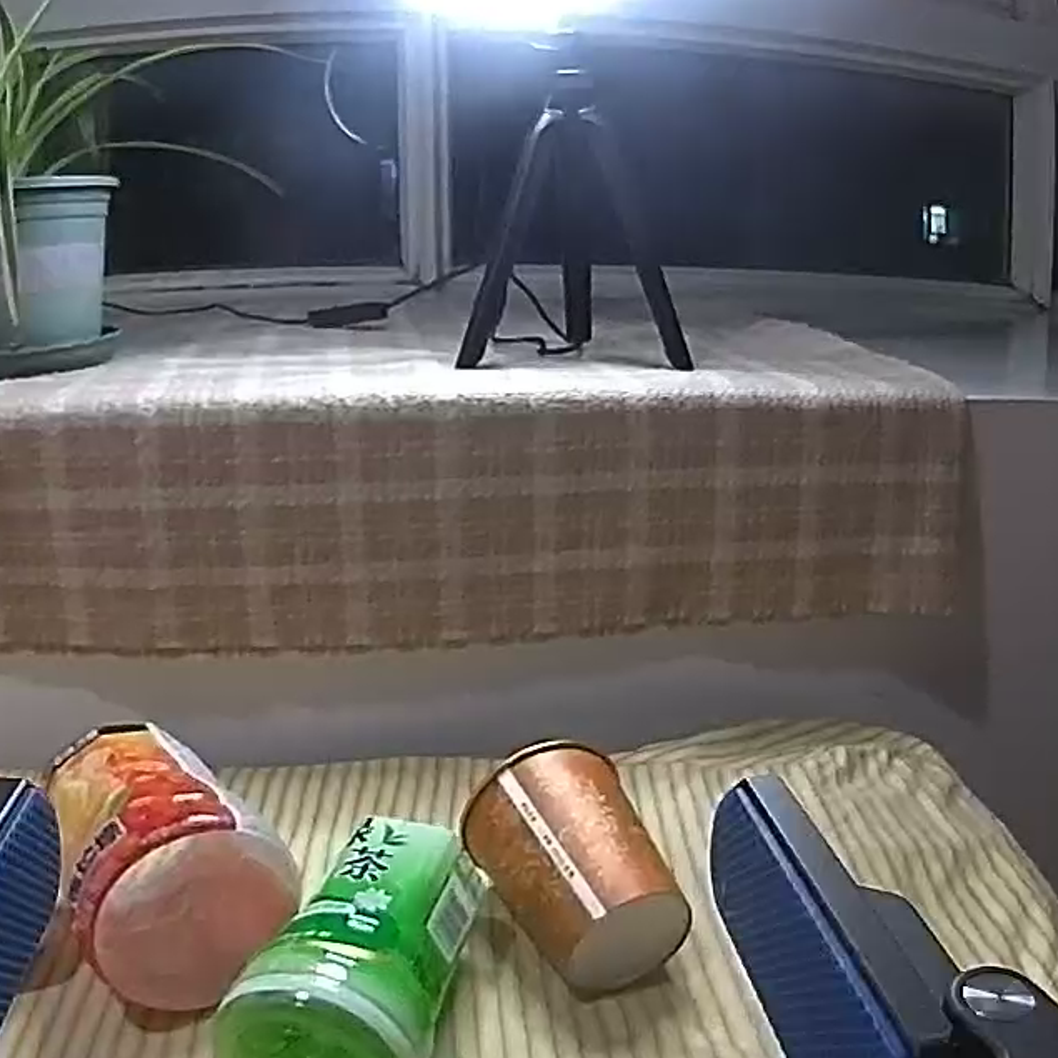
**Which one is more distant from the lens: the copper cup @ (550, 820) or the bottle @ (327, 1023)?**
the copper cup

**Check whether the width of the copper cup @ (550, 820) is under 100 mm.**
yep

**What's the distance from my viewpoint to the tripod @ (568, 129)?**
~536 mm

